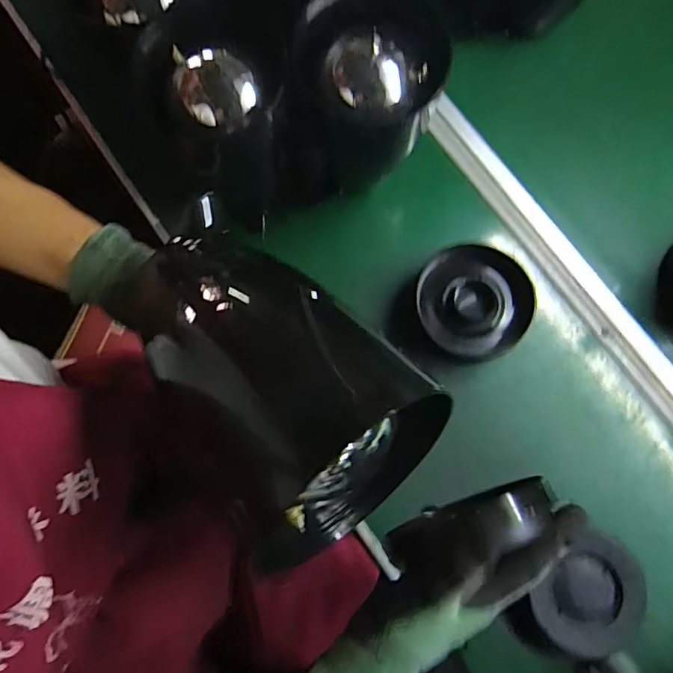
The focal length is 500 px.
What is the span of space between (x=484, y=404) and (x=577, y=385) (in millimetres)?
103

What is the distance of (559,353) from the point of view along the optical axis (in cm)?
54.2

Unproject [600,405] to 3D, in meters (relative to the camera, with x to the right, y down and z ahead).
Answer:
(0.283, 0.074, 0.531)

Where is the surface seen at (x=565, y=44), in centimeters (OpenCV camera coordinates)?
(27.1, -34.5, 58.7)

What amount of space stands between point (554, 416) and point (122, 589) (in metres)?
0.436

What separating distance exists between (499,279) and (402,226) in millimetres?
122

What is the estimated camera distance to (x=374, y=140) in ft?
1.493

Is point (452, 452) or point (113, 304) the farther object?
point (452, 452)

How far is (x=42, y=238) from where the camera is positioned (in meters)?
0.332

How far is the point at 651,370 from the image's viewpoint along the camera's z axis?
53.5 cm

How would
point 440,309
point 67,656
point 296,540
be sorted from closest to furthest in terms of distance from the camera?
point 67,656
point 296,540
point 440,309

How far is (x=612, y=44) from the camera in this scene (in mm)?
566

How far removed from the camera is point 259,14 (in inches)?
16.34

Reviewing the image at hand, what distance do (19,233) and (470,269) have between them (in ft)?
1.328

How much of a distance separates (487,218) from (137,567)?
480 millimetres

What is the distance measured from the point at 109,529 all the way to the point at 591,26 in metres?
0.702

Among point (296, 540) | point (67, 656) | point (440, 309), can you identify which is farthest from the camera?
point (440, 309)

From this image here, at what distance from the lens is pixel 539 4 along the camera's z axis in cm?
57.3

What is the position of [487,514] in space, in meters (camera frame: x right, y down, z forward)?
(0.094, 0.111, 0.309)

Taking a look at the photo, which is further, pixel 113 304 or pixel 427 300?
pixel 427 300

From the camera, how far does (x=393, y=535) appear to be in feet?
1.170

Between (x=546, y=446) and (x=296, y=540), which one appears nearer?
(x=296, y=540)

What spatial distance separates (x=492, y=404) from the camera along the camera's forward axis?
1.755 feet
